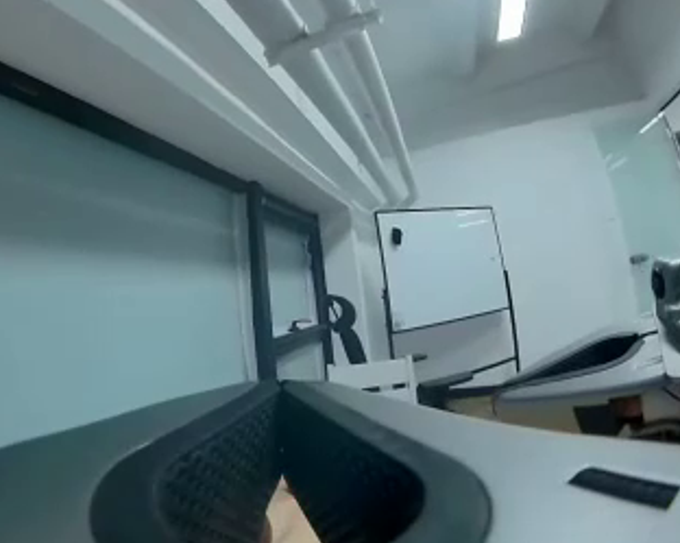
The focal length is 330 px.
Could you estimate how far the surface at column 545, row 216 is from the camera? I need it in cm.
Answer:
about 286.7 centimeters
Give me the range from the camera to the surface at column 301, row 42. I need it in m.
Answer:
about 0.918 meters
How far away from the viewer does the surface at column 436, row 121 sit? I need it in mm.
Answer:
about 3283 millimeters
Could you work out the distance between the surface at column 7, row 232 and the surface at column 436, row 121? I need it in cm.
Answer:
about 365.8 centimeters
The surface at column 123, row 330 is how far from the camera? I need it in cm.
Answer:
about 92.1 centimeters
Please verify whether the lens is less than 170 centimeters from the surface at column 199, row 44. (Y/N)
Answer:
Y
